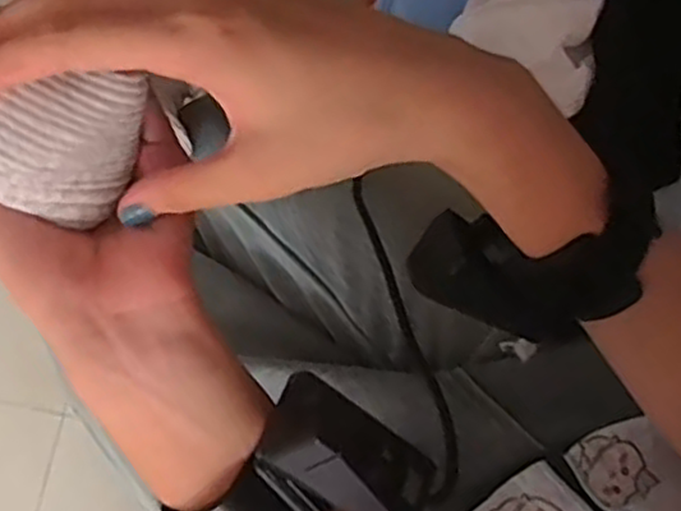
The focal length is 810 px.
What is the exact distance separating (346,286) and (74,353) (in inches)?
8.05

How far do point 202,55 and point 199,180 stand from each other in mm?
47

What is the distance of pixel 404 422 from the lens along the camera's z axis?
16.72 inches

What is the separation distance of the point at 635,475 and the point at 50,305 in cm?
27.6

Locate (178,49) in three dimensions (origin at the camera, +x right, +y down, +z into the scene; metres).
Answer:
(-0.049, -0.064, 0.246)

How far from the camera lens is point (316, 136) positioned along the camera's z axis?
10.05 inches

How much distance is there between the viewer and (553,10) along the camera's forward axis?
19.22 inches

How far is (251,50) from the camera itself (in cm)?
24.6

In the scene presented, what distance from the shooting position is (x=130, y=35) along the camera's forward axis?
24.4 centimetres

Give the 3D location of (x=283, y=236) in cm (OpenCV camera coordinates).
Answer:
(-3.3, -1.3, 48.9)

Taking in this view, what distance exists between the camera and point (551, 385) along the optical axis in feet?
1.336

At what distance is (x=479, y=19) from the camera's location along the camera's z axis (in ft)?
1.603

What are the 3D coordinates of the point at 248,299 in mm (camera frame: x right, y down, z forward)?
(-55, 25, 502)

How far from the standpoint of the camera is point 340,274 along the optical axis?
0.468 meters

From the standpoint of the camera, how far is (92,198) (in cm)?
29.2
